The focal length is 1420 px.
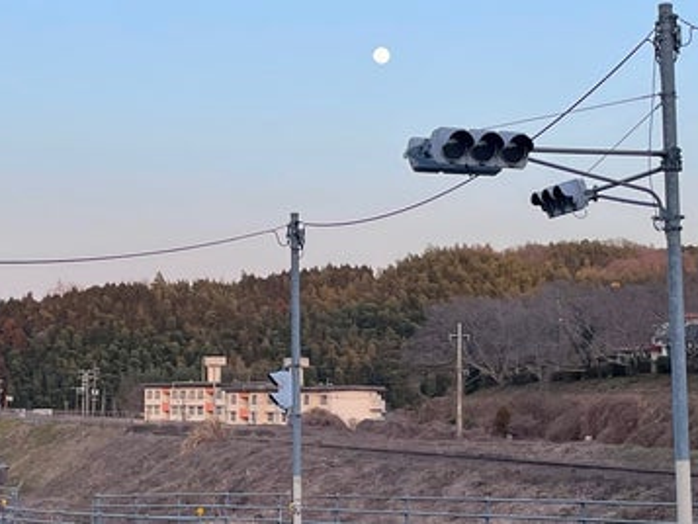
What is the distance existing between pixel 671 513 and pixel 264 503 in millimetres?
23661

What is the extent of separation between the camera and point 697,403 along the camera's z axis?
63.8m

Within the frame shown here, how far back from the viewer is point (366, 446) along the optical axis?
6287 centimetres

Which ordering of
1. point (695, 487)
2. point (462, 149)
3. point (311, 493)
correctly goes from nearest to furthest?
point (462, 149) → point (695, 487) → point (311, 493)

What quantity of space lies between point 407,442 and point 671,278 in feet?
172

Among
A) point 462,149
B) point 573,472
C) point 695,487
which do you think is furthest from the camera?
point 573,472

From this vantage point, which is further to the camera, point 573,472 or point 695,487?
point 573,472

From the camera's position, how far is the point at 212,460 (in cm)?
6832

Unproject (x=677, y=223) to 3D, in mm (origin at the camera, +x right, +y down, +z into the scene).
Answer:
(3382, -393, 14745)

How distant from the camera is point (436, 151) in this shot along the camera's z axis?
13.3m

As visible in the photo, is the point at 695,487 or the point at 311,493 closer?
the point at 695,487

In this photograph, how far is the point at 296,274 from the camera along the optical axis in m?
26.0

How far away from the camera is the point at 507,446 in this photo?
194ft

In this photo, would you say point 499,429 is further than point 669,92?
Yes

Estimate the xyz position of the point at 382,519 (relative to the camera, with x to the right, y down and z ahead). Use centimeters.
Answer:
(101, 783, 4341)

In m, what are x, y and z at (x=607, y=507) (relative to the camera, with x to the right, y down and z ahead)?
(6.63, 6.31, 36.77)

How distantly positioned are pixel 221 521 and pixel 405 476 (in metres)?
15.9

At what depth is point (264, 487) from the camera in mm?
57630

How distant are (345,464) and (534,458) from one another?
28.2 feet

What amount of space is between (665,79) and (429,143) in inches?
116

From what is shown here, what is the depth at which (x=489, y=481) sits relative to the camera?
43911mm

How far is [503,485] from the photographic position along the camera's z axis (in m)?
42.8

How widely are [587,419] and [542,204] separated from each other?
180ft
